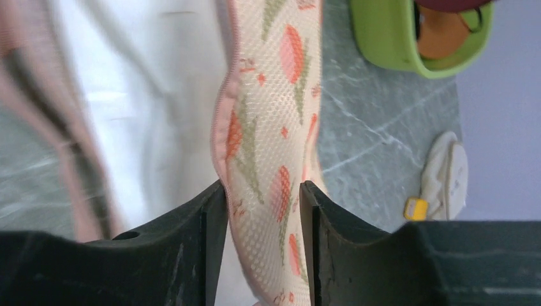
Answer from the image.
(1) quick q: the spot at (282, 90) under 0.3 m from the cam?
Solution: yes
(2) Give an estimate of the distance between the white bra at (140, 95) and the spot at (248, 171).
Solution: around 0.114 m
(3) please estimate depth for the spot at (60, 58)
Solution: around 0.162 m
(4) Compute the depth of the white bra at (140, 95) in camera coordinates.
Solution: around 0.192 m
(5) what is distance of the spot at (402, 175) to the camera
Solution: around 0.466 m
